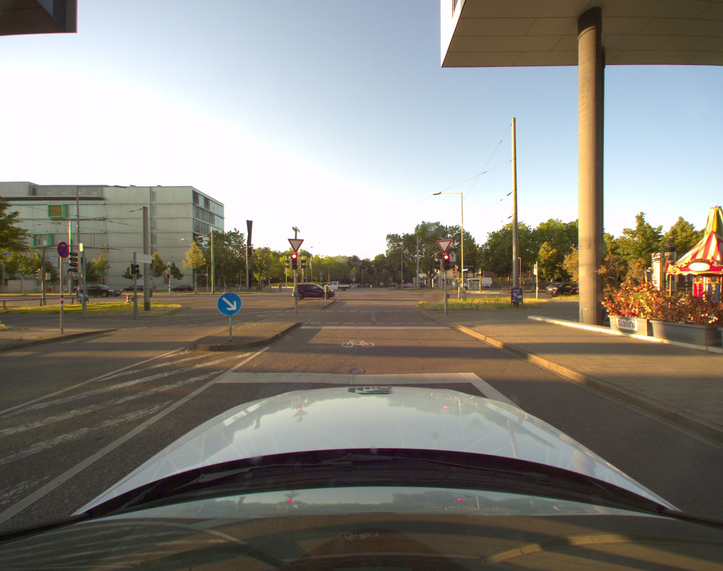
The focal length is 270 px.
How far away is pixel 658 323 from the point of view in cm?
635

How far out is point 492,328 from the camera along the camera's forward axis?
28.7ft

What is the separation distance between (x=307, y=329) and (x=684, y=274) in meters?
11.2

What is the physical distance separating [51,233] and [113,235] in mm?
15577

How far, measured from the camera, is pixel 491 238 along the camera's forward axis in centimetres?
7226

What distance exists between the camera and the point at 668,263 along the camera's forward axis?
832cm

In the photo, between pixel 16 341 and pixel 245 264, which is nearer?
pixel 16 341

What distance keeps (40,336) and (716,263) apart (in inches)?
783

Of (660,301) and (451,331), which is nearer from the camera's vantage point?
(660,301)

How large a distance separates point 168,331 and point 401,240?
61.7 meters

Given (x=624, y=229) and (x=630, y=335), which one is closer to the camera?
(x=630, y=335)

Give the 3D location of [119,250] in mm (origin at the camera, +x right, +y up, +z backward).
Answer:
(-62586, 8343, -68602)

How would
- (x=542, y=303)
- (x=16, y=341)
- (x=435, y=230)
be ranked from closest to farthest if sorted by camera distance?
(x=16, y=341)
(x=542, y=303)
(x=435, y=230)

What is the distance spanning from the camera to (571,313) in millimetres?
12908

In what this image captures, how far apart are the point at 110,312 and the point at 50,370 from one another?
14.4m

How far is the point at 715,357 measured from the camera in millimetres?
4963

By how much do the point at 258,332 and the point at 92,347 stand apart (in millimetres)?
4427

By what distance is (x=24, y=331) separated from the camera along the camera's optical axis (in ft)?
32.9

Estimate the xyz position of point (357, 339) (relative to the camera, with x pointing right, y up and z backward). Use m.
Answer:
(-0.27, -1.60, -7.83)

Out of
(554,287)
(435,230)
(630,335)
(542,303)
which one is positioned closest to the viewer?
(630,335)

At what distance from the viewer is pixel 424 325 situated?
10555 millimetres

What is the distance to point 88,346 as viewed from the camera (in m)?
7.75

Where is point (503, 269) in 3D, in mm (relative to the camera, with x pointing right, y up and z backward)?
(30372, 3149, -59802)
